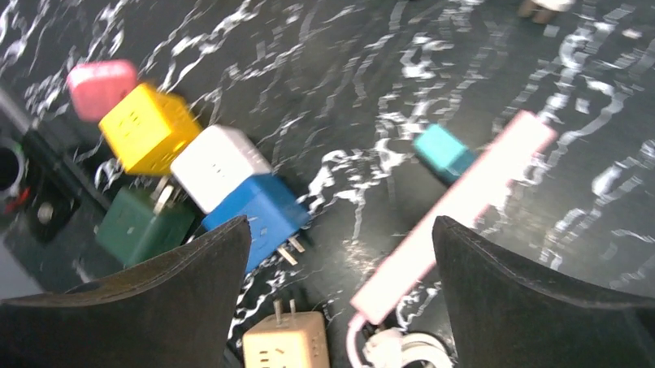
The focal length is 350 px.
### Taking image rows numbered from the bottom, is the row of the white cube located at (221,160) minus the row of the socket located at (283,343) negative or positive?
positive

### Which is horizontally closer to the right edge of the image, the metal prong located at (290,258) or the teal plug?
the teal plug

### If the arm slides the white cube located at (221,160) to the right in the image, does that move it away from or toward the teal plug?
toward

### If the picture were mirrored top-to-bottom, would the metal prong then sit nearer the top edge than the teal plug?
yes

